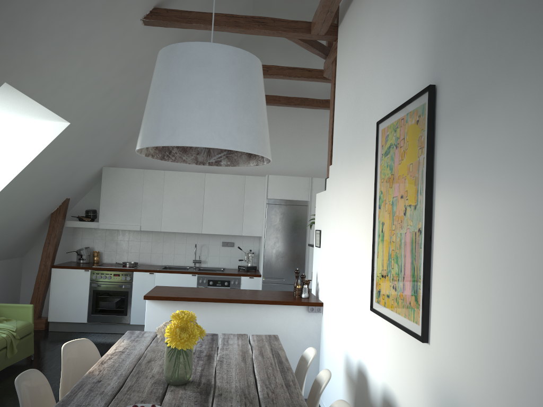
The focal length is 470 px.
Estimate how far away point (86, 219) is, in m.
7.05
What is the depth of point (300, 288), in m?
4.72
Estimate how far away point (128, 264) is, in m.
6.96
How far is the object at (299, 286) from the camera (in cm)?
483.5
